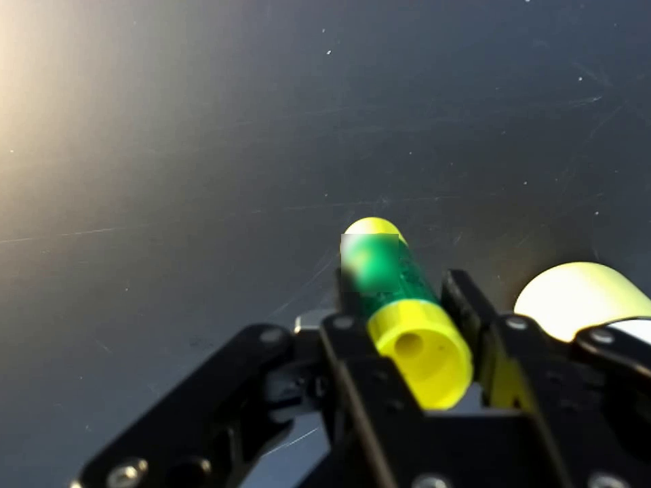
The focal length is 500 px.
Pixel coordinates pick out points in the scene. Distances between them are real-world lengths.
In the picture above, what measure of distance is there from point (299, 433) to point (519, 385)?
0.39 m

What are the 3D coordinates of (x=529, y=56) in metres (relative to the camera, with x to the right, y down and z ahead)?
(0.126, -0.116, 0.312)

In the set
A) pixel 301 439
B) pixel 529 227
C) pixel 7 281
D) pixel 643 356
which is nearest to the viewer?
pixel 643 356

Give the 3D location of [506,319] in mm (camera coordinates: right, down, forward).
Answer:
(47, 20, 131)

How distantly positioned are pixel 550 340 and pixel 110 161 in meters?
0.32

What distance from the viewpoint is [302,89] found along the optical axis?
0.33 m

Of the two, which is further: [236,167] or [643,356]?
[236,167]

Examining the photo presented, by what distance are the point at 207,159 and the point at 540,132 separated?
0.741ft

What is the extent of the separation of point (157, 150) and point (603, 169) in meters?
0.31

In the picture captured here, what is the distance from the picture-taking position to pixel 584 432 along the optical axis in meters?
0.08

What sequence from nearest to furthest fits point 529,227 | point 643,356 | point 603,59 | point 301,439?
point 643,356, point 603,59, point 529,227, point 301,439

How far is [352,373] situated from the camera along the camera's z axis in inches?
3.89

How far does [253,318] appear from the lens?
406mm

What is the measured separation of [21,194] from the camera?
1.210 ft

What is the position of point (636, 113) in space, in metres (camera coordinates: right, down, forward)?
(0.198, -0.083, 0.323)

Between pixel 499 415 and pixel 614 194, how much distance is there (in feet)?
1.00

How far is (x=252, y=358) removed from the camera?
0.362 ft

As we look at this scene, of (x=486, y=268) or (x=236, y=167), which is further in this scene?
(x=486, y=268)

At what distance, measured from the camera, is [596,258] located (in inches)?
14.46

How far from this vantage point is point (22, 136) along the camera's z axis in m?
0.35

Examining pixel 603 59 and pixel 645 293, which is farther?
pixel 645 293

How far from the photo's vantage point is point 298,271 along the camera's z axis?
385 millimetres

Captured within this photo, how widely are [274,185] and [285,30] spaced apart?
0.10m
